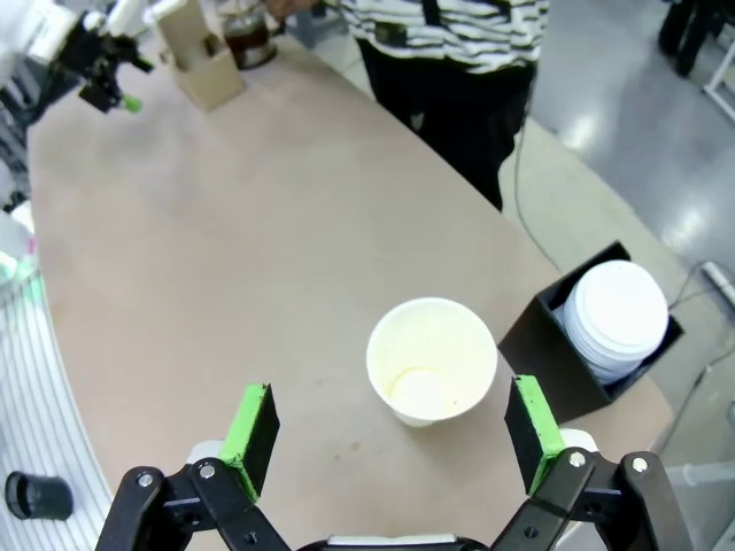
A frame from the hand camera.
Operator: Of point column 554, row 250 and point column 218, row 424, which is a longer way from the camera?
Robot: Point column 554, row 250.
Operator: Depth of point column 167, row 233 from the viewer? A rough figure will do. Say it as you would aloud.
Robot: Fifty-four centimetres.
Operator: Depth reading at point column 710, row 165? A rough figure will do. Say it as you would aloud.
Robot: One hundred sixty-six centimetres.
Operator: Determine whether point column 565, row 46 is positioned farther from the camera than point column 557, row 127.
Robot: Yes.
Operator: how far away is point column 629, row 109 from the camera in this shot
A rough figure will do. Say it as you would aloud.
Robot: One hundred eighty-six centimetres.
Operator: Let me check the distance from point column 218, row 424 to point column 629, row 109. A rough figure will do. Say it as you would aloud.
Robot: Two hundred forty-four centimetres.
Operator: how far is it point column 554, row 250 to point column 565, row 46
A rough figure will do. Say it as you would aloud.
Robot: One hundred fifty-nine centimetres.
